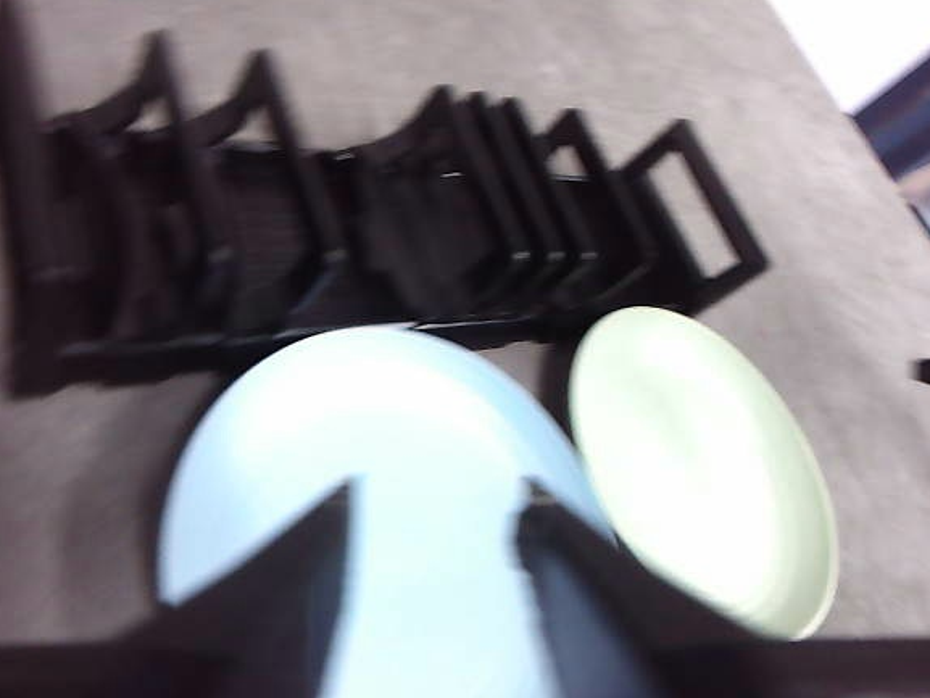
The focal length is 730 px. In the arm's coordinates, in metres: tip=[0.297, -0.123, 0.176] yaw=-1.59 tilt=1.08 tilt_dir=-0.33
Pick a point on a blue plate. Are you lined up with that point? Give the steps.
Blue plate: pixel (379, 498)
Going straight down, the gripper lands at: (203, 690)
Offset right in the image ≈ 0.060 m
Offset up in the image ≈ 0.082 m
Image right, in the arm's axes = (cos(yaw), sin(yaw)) = (cos(-1.59), sin(-1.59)) = (-0.019, -1.000)
Image up, in the arm's axes = (-sin(yaw), cos(yaw)) = (1.000, -0.019)
Move = offset right × image right + offset up × image up = 0.060 × (-0.019, -1.000) + 0.082 × (1.000, -0.019) = (0.081, -0.062) m
Goal = tip + move = (0.297, -0.123) + (0.081, -0.062) = (0.378, -0.185) m
Length of the move = √(0.081² + (-0.062)²) = 0.102 m
Lined up (within 0.02 m)? 0.102 ≥ 0.02, so no
